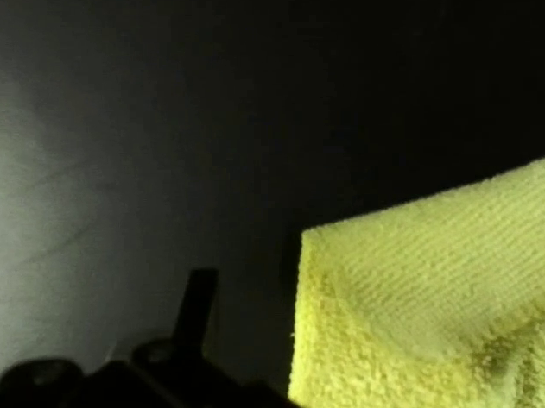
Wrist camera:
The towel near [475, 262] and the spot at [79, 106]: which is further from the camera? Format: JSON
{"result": "spot at [79, 106]"}
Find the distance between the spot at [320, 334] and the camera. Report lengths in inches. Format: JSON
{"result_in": 7.0}
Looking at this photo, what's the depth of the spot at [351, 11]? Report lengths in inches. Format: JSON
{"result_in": 6.7}
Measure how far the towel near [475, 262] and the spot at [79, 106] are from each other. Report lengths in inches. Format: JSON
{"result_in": 4.6}
